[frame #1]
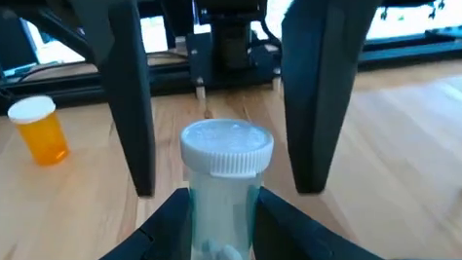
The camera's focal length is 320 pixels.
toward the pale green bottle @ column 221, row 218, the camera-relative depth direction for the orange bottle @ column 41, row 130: closer
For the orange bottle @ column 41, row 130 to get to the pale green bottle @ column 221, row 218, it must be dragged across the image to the right.
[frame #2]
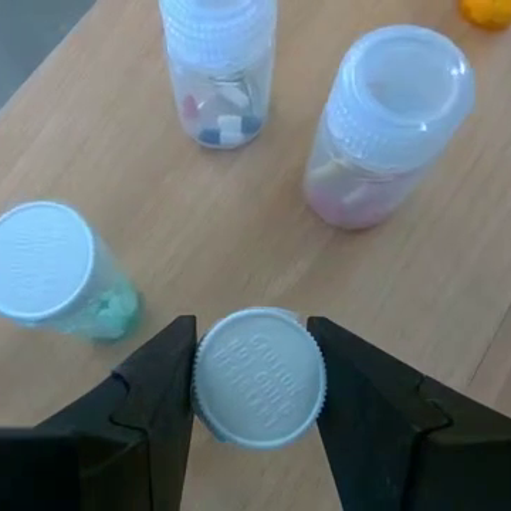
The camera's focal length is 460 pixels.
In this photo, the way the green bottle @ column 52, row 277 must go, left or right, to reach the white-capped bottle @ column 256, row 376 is right.
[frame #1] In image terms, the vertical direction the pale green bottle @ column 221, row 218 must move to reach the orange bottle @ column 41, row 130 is up.
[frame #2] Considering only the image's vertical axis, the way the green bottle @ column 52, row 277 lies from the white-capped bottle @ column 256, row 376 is up.
